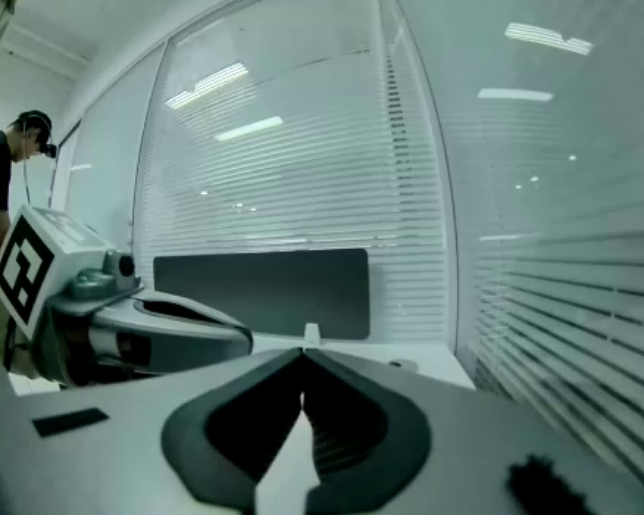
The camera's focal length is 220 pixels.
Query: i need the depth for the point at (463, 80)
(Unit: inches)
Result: 15.9 inches.
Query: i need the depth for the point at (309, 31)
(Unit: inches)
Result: 21.4 inches.
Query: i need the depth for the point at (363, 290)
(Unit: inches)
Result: 20.8 inches.
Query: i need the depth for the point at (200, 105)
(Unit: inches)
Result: 25.5 inches.
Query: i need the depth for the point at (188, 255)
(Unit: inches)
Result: 25.2 inches.
